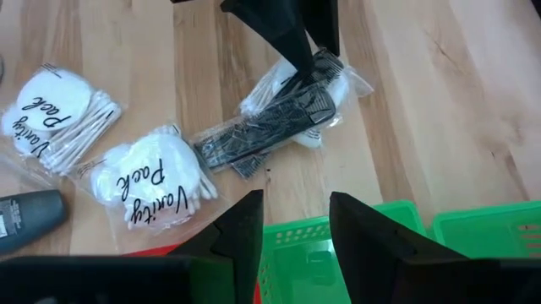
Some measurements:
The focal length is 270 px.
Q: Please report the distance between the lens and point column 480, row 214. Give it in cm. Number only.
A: 18.0
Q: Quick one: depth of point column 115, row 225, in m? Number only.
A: 0.226
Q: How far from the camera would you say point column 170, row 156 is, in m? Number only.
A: 0.219
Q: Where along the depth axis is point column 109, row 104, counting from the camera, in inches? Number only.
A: 9.6
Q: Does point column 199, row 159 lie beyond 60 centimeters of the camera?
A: no
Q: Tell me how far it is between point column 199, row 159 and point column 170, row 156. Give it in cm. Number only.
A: 3.0
